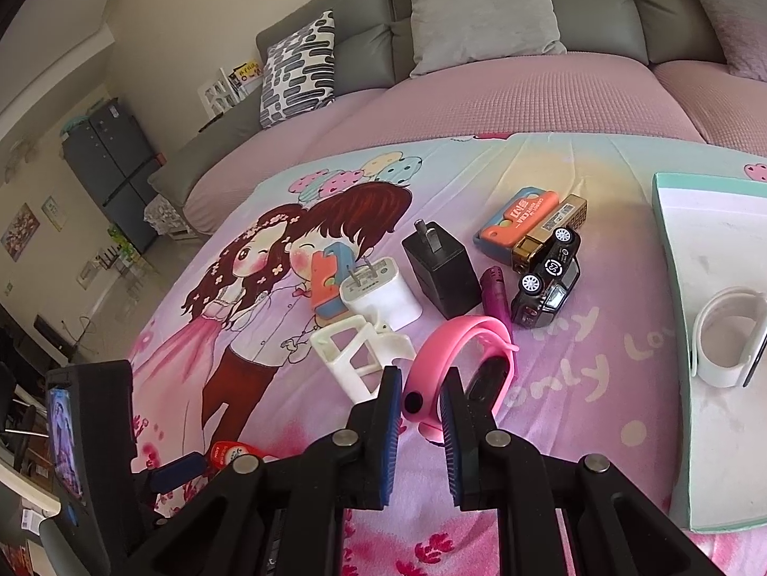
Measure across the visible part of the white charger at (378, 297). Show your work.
Physical size ≈ 3.9 cm
Opposite edges: (353, 312), (405, 282)
Size in the image = √((405 − 353)² + (312 − 282)²) = 60 px
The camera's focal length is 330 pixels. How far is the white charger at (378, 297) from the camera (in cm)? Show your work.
Depth = focal length × physical size / size in the image = 330 × 3.9 / 60 = 21.4 cm
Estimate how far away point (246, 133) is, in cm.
117.2
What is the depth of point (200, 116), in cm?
178.1
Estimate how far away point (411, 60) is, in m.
0.845
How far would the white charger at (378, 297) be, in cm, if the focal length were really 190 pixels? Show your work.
Depth = focal length × physical size / size in the image = 190 × 3.9 / 60 = 12.3 cm
